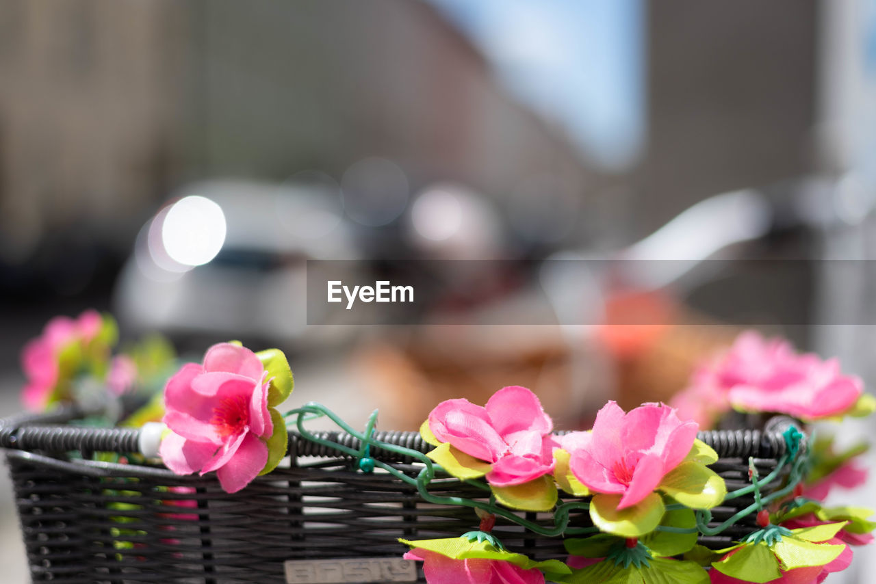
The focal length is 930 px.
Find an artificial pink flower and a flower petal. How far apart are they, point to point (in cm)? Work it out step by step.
Artificial pink flower: at (770, 381), depth ≈ 48.7 cm
Flower petal: at (467, 429), depth ≈ 38.7 cm
Difference in the image plane ≈ 16.2 cm
Depth difference = 48.7 − 38.7 = 10.0 cm
Distance = √(difference in the image plane² + depth difference²) = √(16.2² + 10.0²) = 19.0 cm
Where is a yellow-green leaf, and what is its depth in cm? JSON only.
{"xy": [484, 553], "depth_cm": 37.3}
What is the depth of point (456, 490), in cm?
41.2
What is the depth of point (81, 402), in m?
0.612
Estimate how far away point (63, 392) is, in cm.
61.2
